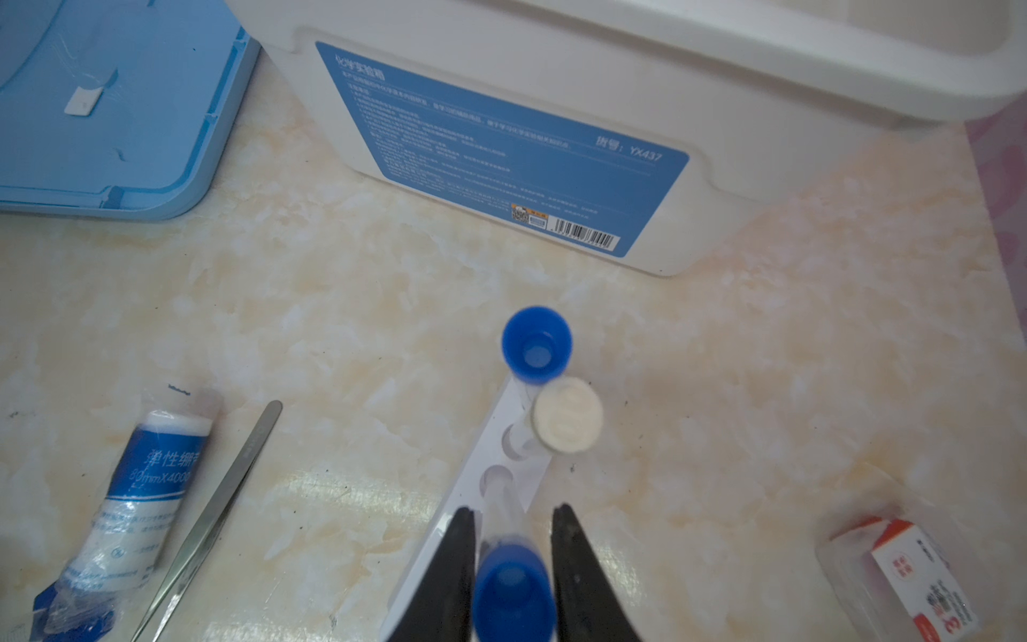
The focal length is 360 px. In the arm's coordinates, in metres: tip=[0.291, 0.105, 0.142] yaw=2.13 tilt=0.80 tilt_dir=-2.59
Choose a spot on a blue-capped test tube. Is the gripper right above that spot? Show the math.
Blue-capped test tube: pixel (536, 341)
Going straight down, the gripper lands at: (506, 526)
Gap right in the picture ~ 0.007 m
Gap up in the picture ~ 0.039 m
Picture right, in the arm's axes = (cos(yaw), sin(yaw)) = (cos(2.13), sin(2.13)) = (-0.531, 0.848)
Picture up, in the arm's axes = (-sin(yaw), cos(yaw)) = (-0.848, -0.531)
Move = gap right * picture right + gap up * picture up = 0.007 * (-0.531, 0.848) + 0.039 * (-0.848, -0.531) = (-0.037, -0.015) m
Target = tip + move = (0.291, 0.105) + (-0.037, -0.015) = (0.254, 0.090) m
Length of the move = sqrt((-0.037)**2 + (-0.015)**2) = 0.040 m
Lined up (within 0.02 m)? 0.040 >= 0.02, so no
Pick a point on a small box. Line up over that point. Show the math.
Small box: pixel (911, 573)
Going straight down, the gripper lands at: (506, 526)
Gap right in the picture ~ 0.217 m
Gap up in the picture ~ -0.040 m
Picture right, in the arm's axes = (cos(yaw), sin(yaw)) = (cos(2.13), sin(2.13)) = (-0.531, 0.848)
Picture up, in the arm's axes = (-sin(yaw), cos(yaw)) = (-0.848, -0.531)
Move = gap right * picture right + gap up * picture up = 0.217 * (-0.531, 0.848) + (-0.040) * (-0.848, -0.531) = (-0.081, 0.205) m
Target = tip + move = (0.291, 0.105) + (-0.081, 0.205) = (0.210, 0.310) m
Length of the move = sqrt((-0.081)**2 + 0.205**2) = 0.220 m
Lined up before the move (within 0.02 m)? 0.220 >= 0.02, so no
